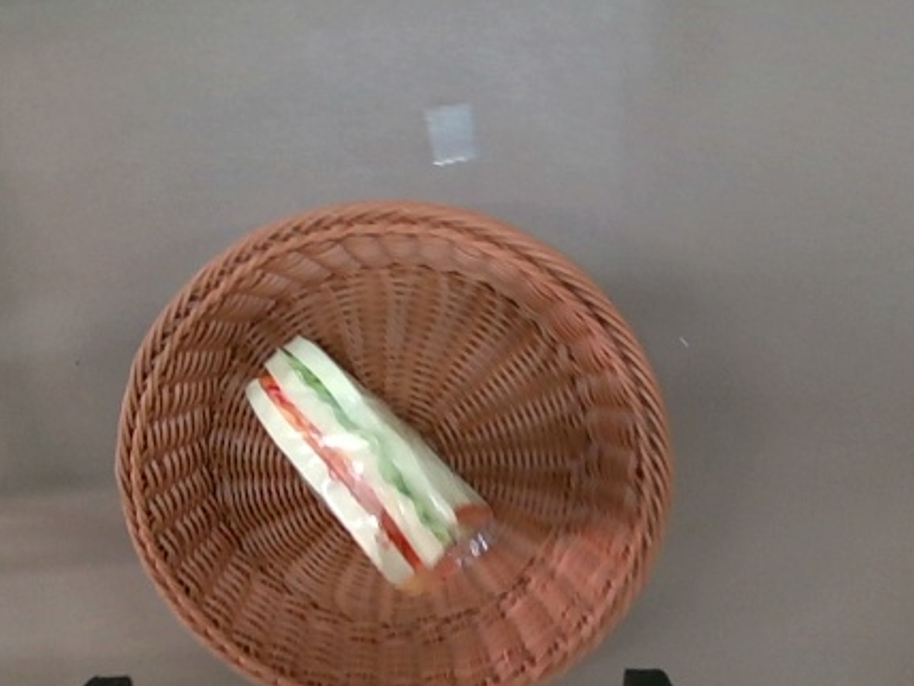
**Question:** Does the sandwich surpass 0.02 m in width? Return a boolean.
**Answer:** True

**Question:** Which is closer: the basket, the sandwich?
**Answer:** The sandwich is in front.

